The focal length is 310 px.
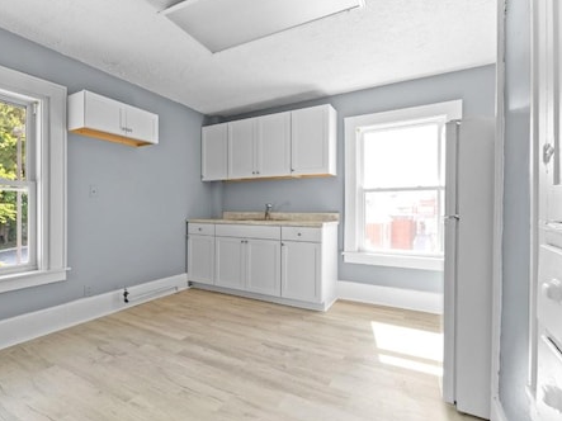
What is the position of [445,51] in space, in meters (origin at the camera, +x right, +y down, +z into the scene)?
(1.40, -1.38, 2.76)

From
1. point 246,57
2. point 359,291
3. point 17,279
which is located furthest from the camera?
point 359,291

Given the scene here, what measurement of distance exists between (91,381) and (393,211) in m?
3.13

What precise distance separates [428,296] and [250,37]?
2.92m

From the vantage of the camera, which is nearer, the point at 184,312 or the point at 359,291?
the point at 184,312

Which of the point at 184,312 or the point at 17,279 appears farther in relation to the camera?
the point at 184,312

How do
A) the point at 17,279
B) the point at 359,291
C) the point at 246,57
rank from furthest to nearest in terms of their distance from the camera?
1. the point at 359,291
2. the point at 246,57
3. the point at 17,279

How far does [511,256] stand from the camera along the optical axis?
135cm

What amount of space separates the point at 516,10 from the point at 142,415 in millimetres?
2459

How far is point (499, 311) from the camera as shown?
1479 mm

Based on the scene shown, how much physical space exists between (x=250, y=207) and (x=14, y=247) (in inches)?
104

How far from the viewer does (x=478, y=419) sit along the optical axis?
65.7 inches

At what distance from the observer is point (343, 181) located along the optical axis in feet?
12.2

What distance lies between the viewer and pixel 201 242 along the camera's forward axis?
12.6 ft

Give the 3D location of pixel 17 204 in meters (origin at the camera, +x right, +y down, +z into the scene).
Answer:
(-2.19, -0.05, 2.31)

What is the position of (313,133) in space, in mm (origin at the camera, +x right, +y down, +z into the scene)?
(347, -883, 3517)

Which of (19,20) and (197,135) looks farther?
(197,135)

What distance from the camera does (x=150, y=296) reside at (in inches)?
129

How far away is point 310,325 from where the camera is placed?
2.82 metres

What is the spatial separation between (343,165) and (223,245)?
67.7 inches

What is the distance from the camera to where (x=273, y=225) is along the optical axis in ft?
11.2

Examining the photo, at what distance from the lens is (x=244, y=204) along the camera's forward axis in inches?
169

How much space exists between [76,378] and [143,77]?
2.73m
